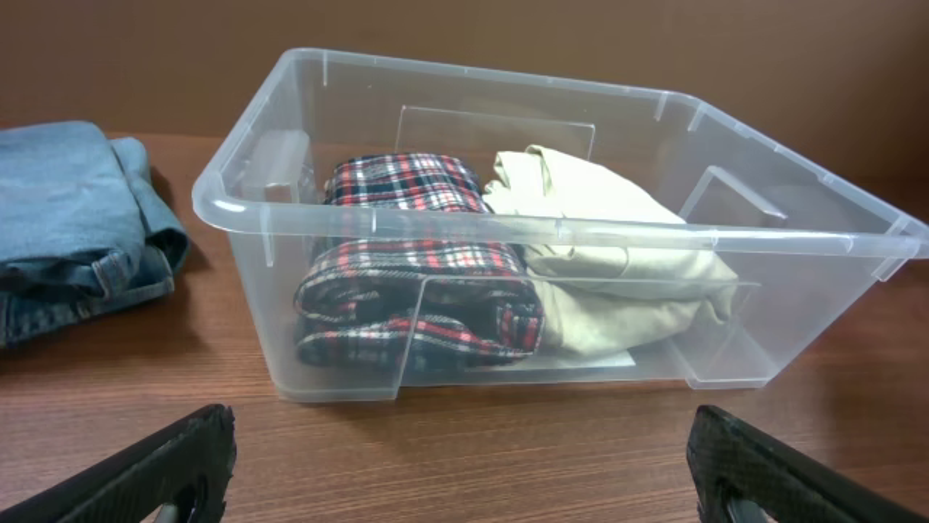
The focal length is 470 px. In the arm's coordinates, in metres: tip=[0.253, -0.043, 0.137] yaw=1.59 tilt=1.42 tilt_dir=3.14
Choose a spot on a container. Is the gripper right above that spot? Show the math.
Container: at (565, 230)
Where the gripper would land: below the picture
Offset right in the picture: about 0.046 m
Offset up in the picture: about 0.117 m
Picture right, in the arm's axes = (cos(yaw), sin(yaw)) = (cos(1.59), sin(1.59)) = (-0.019, 1.000)
Picture up, in the arm's axes = (-sin(yaw), cos(yaw)) = (-1.000, -0.019)
Move = offset right * picture right + offset up * picture up = 0.046 * (-0.019, 1.000) + 0.117 * (-1.000, -0.019) = (-0.118, 0.044) m
Goal = tip + move = (0.253, -0.043) + (-0.118, 0.044) = (0.135, 0.001) m
Length of the move = sqrt((-0.118)^2 + 0.044^2) = 0.126 m
Lined up (within 0.02 m)? 0.126 >= 0.02, so no
